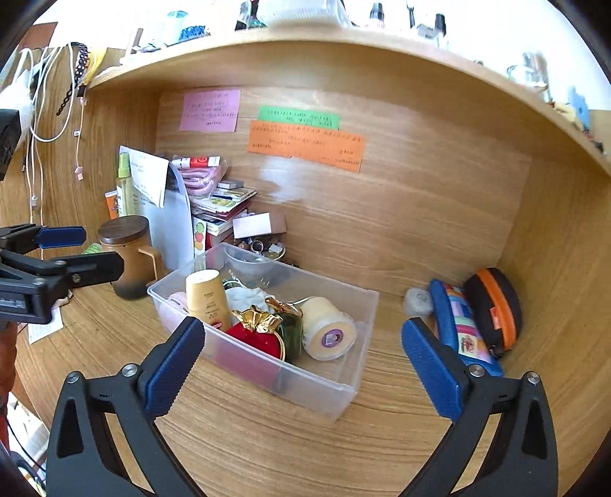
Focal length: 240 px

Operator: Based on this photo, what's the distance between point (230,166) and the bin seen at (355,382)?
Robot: 0.419 meters
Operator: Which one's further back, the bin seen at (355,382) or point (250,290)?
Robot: point (250,290)
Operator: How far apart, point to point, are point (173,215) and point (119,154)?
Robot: 0.216 meters
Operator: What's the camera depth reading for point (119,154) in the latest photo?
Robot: 0.346 meters
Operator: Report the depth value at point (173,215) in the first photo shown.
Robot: 0.353 meters
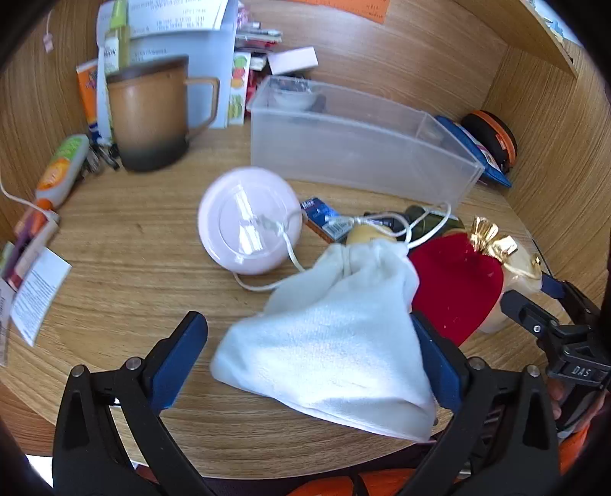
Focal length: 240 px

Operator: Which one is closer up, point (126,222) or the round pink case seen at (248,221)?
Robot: the round pink case seen at (248,221)
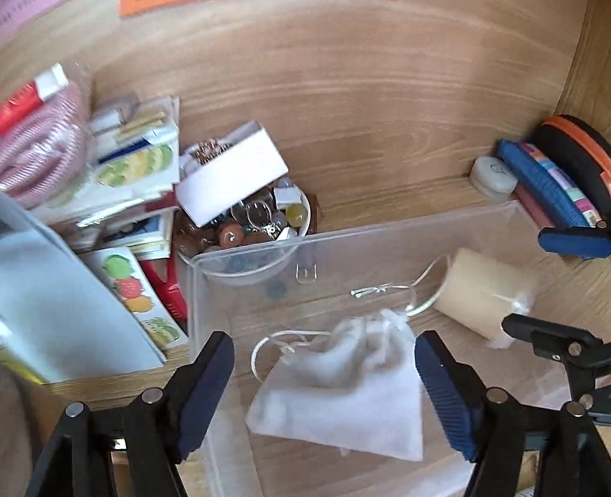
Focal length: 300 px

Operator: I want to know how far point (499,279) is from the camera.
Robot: 0.170 meters
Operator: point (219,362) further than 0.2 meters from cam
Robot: no
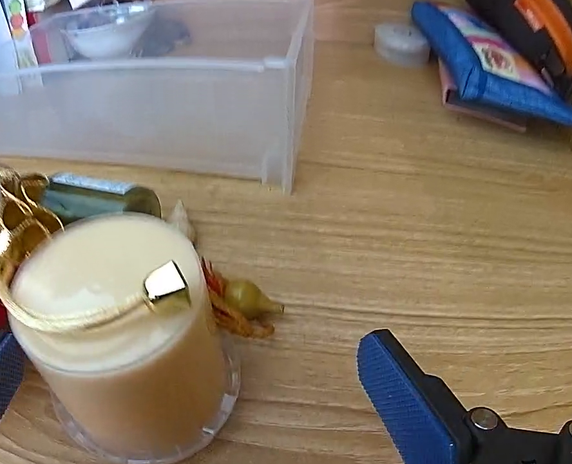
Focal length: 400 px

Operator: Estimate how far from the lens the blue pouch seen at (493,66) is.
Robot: 0.257 meters
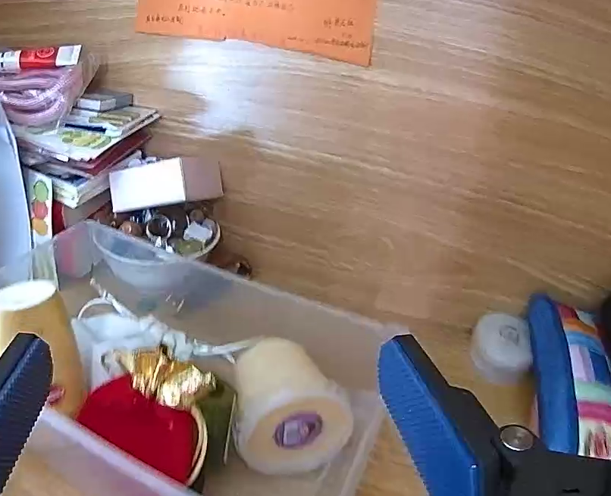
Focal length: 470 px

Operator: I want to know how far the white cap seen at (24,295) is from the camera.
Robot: 0.203 meters
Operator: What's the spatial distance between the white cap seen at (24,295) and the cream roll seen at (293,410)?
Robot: 0.152 meters
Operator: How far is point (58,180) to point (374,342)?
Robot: 0.269 meters
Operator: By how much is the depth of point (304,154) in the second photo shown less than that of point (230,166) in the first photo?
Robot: 0.222 meters
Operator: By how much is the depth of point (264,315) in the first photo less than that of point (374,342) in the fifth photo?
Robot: 0.053 meters
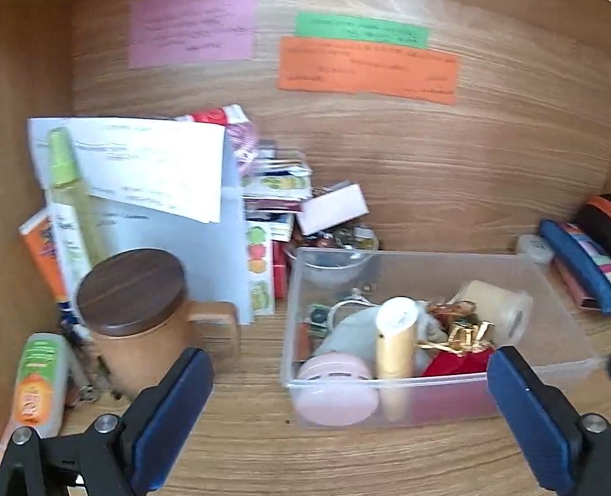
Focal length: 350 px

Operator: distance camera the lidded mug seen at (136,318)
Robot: 0.199 meters
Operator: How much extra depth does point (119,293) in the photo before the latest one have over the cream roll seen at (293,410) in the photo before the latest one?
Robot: 0.128 meters
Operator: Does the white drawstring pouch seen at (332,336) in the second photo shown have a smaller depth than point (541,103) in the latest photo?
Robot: yes
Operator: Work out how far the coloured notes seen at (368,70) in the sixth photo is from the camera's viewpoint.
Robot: 0.346 meters
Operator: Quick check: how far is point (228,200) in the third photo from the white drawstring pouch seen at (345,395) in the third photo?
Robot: 0.139 meters
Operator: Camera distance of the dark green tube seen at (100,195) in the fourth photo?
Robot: 0.151 meters
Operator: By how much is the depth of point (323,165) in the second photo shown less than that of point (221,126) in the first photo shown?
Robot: 0.178 meters
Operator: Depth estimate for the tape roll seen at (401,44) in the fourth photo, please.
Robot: 0.370 meters
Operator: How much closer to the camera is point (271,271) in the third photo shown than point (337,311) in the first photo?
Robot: 0.083 meters
